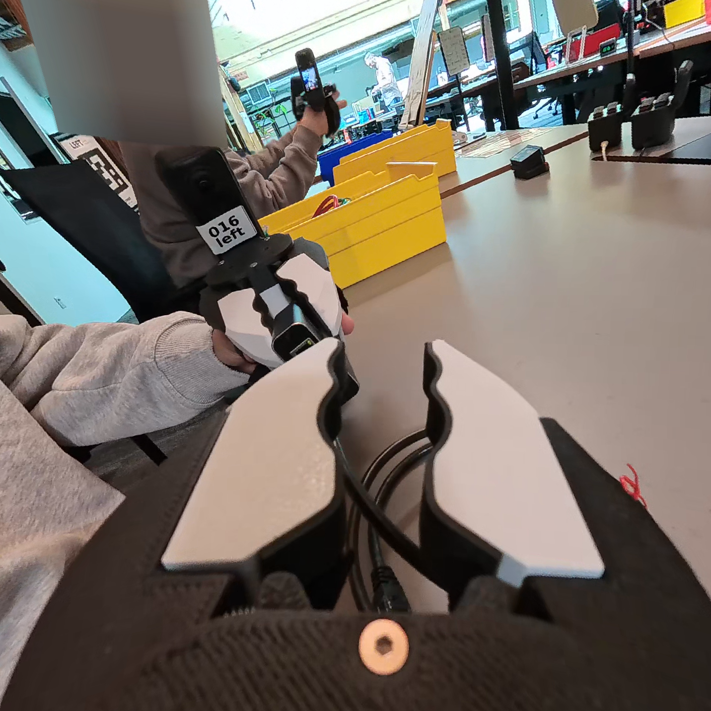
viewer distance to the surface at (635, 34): 187.5 cm.
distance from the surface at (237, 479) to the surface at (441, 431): 4.7 cm.
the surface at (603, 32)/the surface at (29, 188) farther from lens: The surface at (603, 32).
